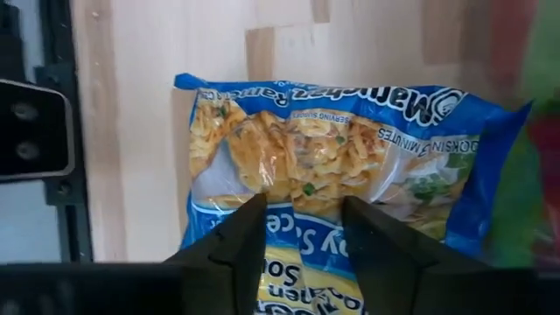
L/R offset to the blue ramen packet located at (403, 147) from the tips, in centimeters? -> right by 3.0
